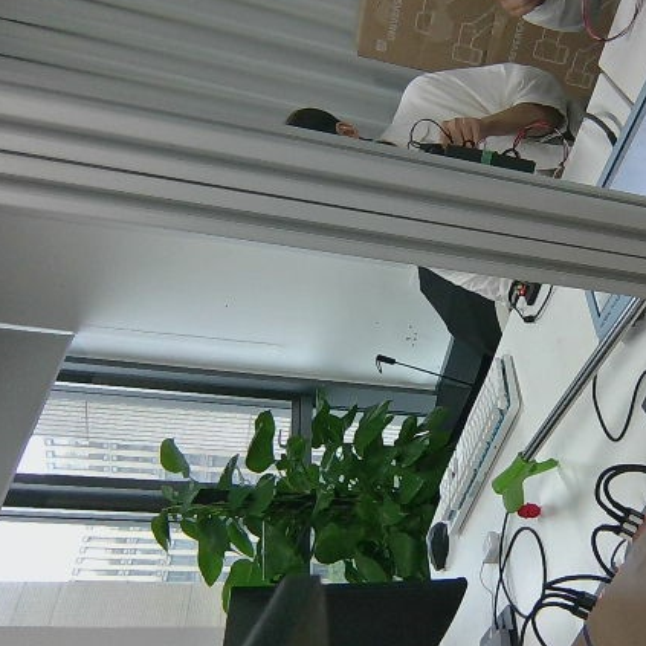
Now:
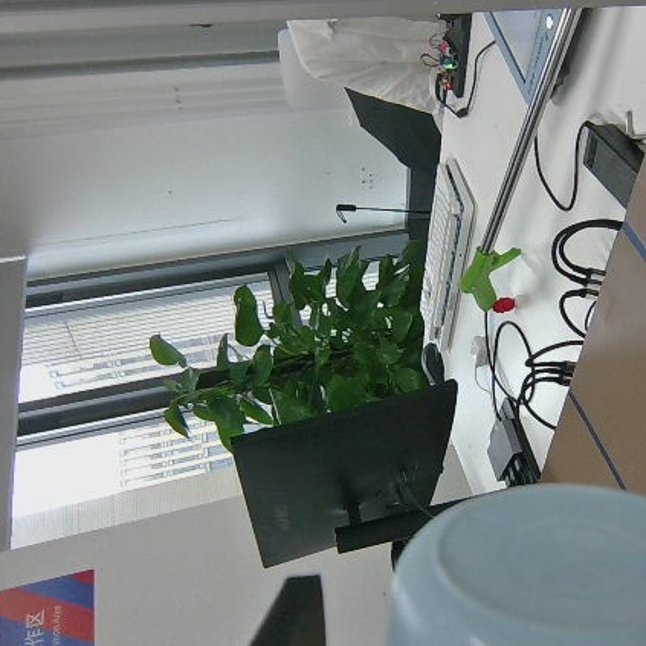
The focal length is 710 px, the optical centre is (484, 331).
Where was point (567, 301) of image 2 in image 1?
[600, 534]
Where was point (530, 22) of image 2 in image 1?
hidden
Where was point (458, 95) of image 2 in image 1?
[529, 303]
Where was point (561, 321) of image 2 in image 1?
[589, 551]
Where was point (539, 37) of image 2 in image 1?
hidden
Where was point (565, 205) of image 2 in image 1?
[614, 436]
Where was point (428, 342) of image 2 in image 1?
[439, 521]
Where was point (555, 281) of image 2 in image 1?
[589, 507]
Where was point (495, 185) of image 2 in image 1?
[548, 397]
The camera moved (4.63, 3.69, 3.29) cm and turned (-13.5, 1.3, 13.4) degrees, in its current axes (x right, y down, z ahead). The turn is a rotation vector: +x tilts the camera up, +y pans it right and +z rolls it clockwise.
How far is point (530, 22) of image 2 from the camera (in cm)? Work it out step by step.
Match in image 1: hidden, so can't triangulate
Estimated depth ≈ 82.9 cm
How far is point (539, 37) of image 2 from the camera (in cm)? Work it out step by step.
Match in image 1: hidden, so can't triangulate
Estimated depth ≈ 80.9 cm
